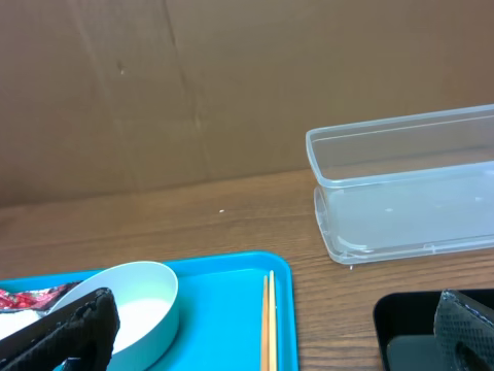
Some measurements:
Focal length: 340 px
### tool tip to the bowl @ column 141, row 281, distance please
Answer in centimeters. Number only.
30.6

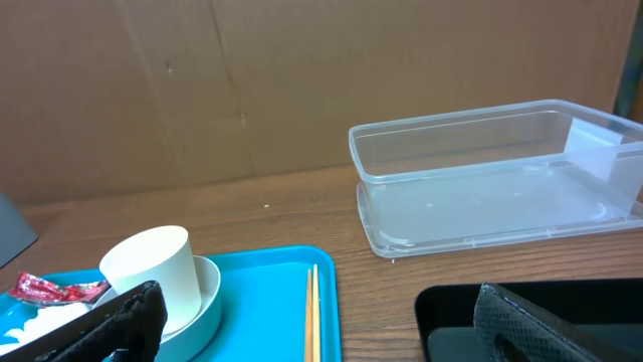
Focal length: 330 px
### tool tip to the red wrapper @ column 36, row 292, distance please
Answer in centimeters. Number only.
43.1

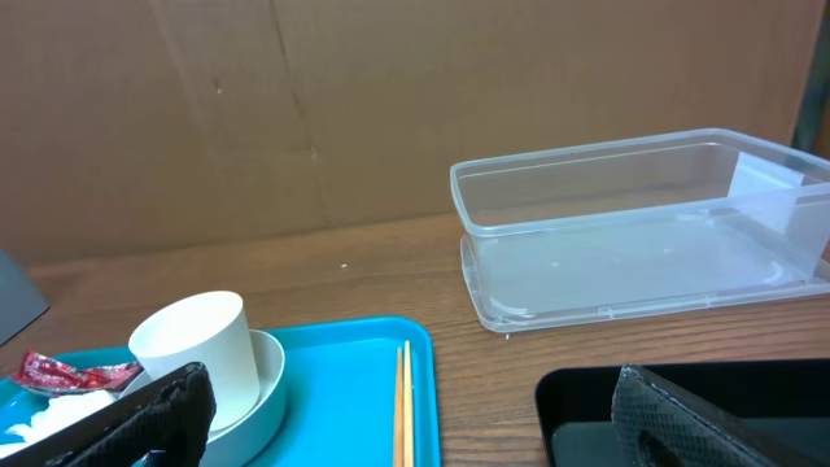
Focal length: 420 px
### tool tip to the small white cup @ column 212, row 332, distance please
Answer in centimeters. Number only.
22.8

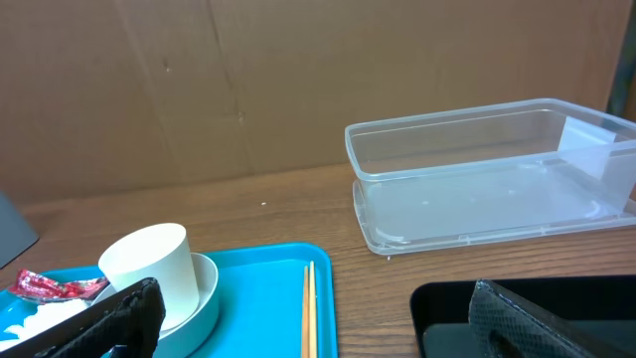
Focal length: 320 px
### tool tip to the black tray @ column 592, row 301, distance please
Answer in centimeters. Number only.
28.1

